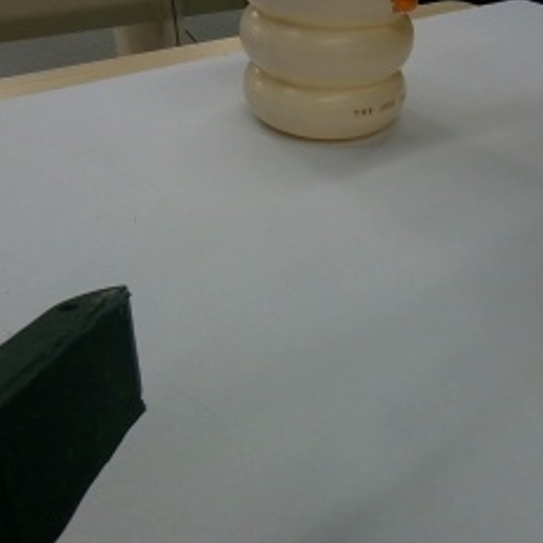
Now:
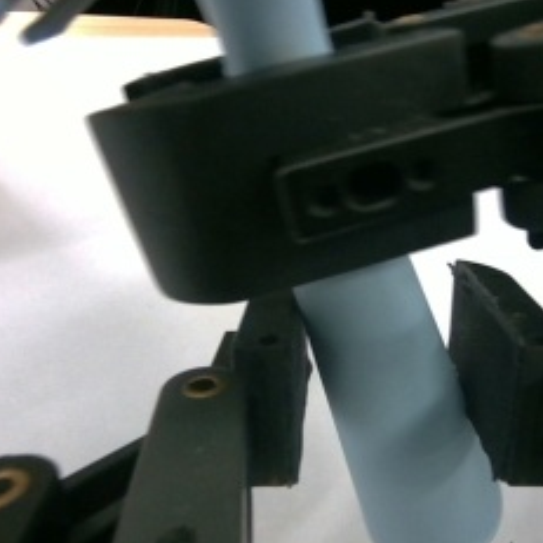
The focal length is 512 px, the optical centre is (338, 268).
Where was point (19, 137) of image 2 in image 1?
hidden
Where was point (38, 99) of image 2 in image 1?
hidden
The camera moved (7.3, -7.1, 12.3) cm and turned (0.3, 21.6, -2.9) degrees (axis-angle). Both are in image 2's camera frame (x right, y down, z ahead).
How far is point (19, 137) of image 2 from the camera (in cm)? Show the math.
Same point in image 1: hidden, so can't triangulate
Depth by eye ~ 25.7 cm
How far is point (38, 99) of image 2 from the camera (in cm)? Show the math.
Same point in image 1: hidden, so can't triangulate
Depth by eye ~ 28.9 cm
